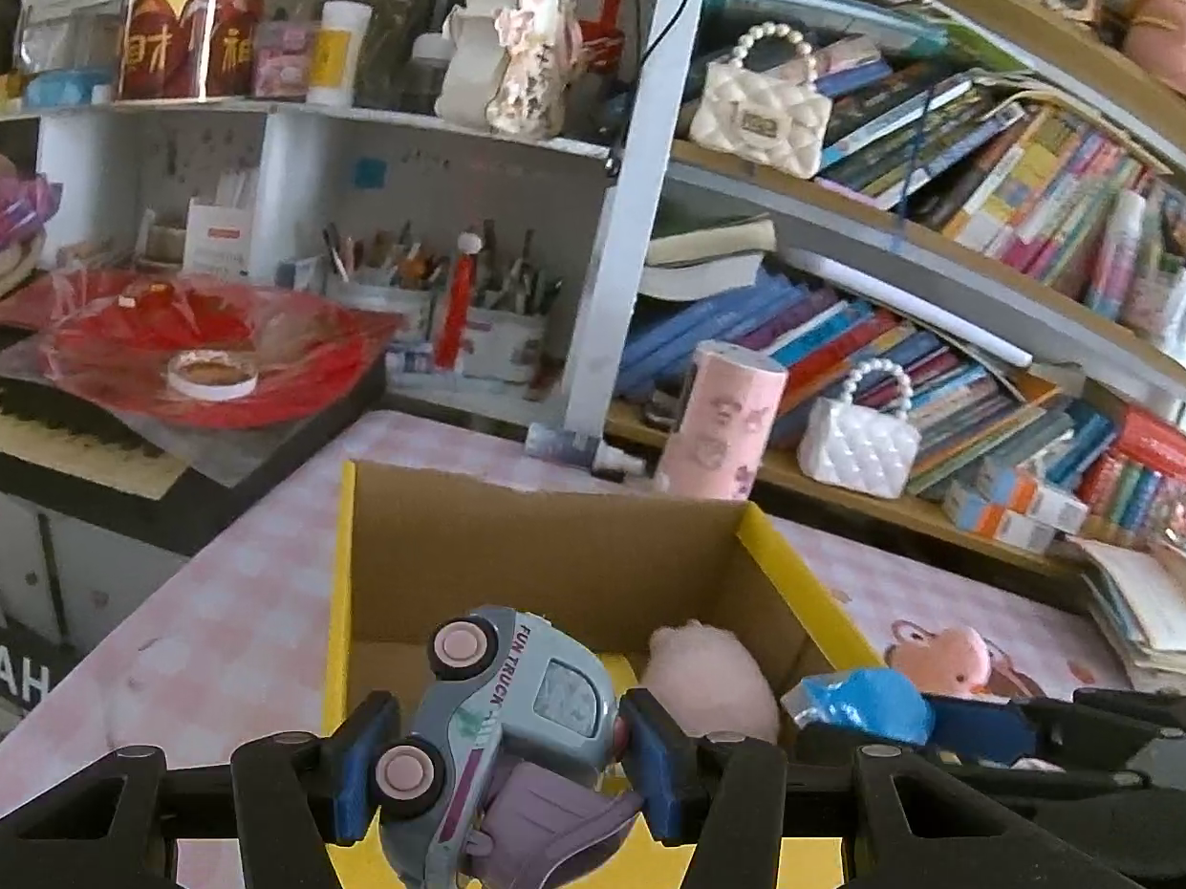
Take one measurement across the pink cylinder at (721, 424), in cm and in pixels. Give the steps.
Real span ≈ 7.8 cm
Edge pixels: (680, 411), (767, 439)
Span in pixels = √((767 − 680)² + (439 − 411)²) = 91 px
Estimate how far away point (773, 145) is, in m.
0.552
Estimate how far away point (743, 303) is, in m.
0.705
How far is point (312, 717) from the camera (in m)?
0.356
